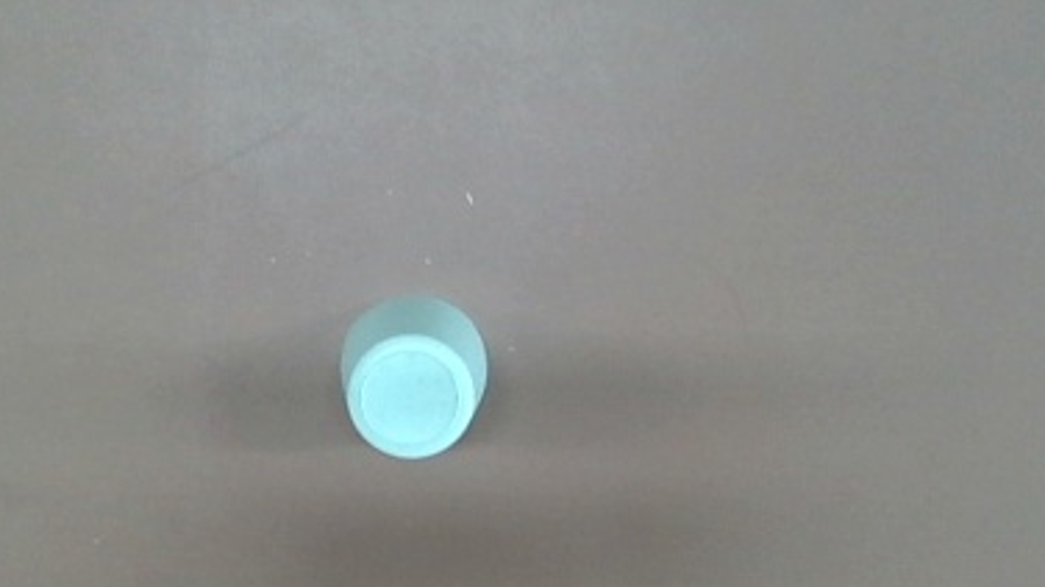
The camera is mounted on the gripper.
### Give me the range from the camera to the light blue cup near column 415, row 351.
0.470 m

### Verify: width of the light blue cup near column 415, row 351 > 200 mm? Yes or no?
No

